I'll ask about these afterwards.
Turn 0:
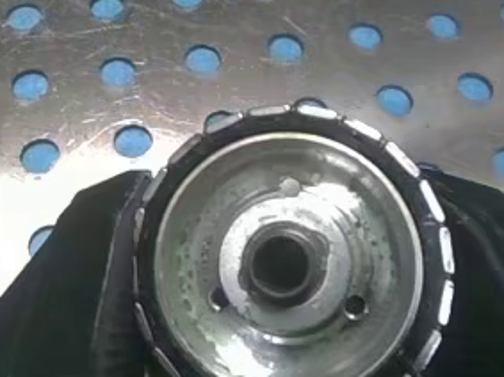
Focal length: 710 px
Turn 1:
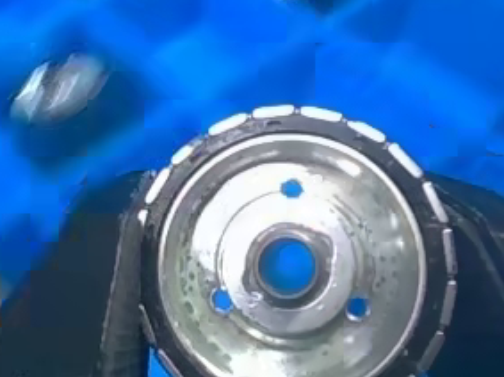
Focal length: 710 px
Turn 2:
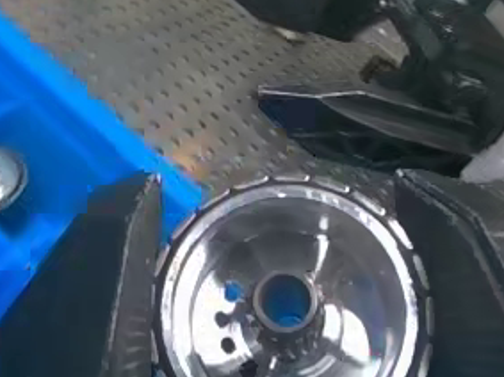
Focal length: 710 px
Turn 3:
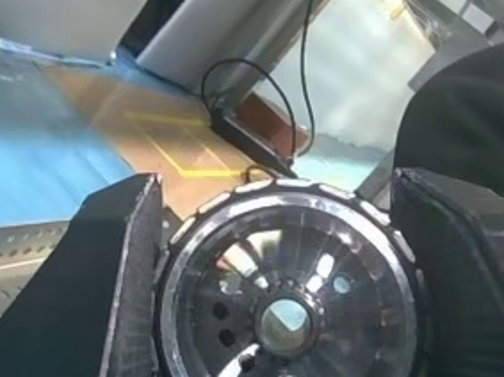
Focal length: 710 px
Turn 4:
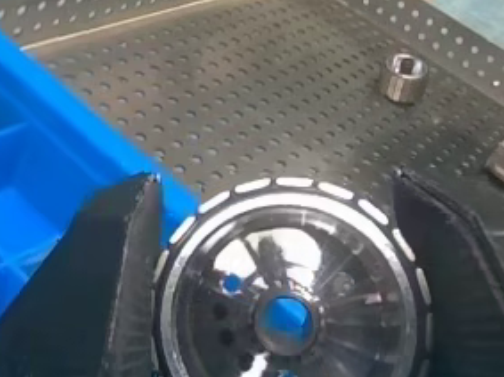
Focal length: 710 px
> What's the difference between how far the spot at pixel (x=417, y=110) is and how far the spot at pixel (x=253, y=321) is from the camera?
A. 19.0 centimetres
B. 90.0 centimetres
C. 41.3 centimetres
C. 41.3 centimetres
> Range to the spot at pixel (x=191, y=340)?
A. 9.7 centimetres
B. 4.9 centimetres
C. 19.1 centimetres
A. 9.7 centimetres
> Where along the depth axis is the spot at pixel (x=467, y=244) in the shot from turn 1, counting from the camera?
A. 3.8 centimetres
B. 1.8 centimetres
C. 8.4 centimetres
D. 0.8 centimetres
C. 8.4 centimetres
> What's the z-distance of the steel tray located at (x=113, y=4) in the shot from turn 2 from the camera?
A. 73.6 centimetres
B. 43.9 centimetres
B. 43.9 centimetres
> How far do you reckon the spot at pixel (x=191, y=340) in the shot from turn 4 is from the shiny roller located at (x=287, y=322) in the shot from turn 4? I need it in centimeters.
1.3 centimetres
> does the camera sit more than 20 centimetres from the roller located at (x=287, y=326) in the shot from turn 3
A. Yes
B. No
B. No
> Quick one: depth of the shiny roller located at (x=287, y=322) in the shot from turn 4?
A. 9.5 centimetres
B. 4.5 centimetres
A. 9.5 centimetres
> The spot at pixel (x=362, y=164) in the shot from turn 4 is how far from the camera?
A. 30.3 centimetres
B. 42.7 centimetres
B. 42.7 centimetres
